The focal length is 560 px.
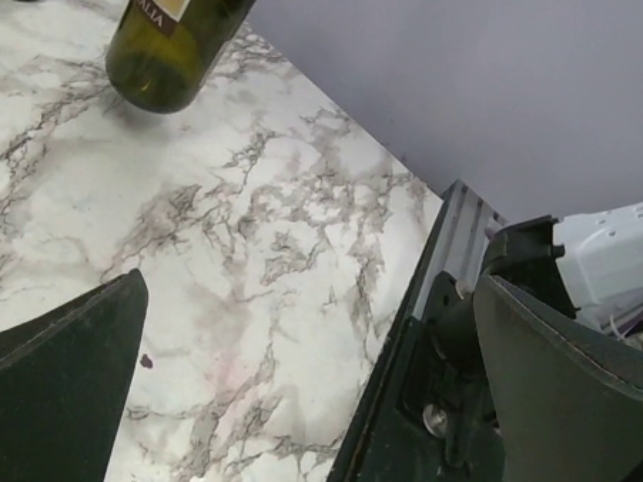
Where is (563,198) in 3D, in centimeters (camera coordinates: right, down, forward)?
(31.9, -5.5, 72.5)

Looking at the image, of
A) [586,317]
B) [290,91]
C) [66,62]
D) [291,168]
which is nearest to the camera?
[586,317]

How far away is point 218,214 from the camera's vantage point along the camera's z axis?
463 millimetres

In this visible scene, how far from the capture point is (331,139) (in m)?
0.648

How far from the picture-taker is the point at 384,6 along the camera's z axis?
26.44 inches

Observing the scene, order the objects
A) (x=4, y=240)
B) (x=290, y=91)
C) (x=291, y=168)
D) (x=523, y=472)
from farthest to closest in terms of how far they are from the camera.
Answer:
1. (x=290, y=91)
2. (x=291, y=168)
3. (x=4, y=240)
4. (x=523, y=472)

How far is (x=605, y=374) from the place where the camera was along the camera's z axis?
3.23 inches

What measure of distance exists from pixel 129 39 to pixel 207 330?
8.41 inches

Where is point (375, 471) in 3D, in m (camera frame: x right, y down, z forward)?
(0.039, 0.164, 0.403)

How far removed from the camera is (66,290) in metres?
0.346

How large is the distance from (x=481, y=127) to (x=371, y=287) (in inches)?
12.20

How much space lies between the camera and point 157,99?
16.58 inches

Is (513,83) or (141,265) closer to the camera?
(141,265)

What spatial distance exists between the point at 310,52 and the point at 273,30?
0.058 meters

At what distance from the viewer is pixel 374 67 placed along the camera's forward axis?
0.716m

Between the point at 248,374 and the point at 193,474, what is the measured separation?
7.9cm

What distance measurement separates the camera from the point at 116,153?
435 mm

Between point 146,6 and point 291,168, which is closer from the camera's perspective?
point 146,6

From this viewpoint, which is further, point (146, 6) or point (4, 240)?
point (146, 6)

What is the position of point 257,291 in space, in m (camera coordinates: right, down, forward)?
(-0.050, 0.039, 0.437)

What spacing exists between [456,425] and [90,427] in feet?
1.317

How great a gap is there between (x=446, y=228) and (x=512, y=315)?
0.566 metres

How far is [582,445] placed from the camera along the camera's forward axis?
87mm
